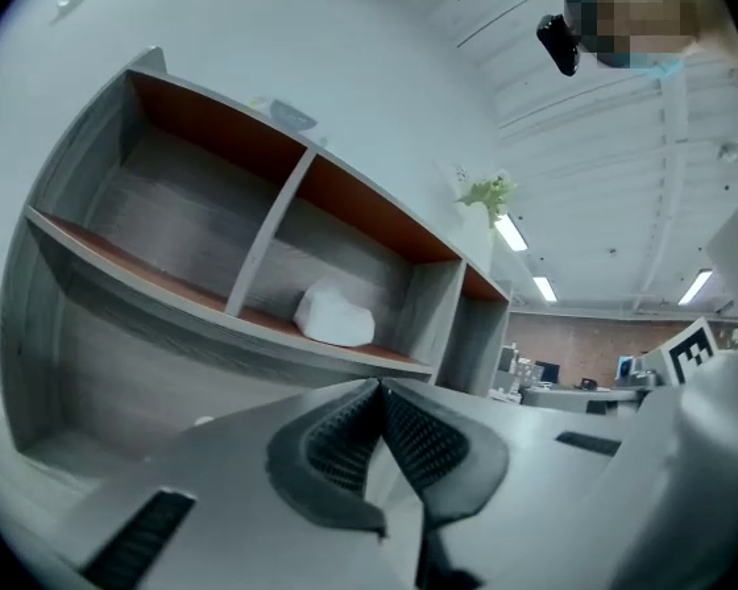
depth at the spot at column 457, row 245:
44 centimeters
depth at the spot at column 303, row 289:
33 centimeters
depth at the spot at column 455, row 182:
53 centimeters
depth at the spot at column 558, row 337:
354 centimeters
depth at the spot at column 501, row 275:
359 centimeters
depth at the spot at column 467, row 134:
58 centimeters
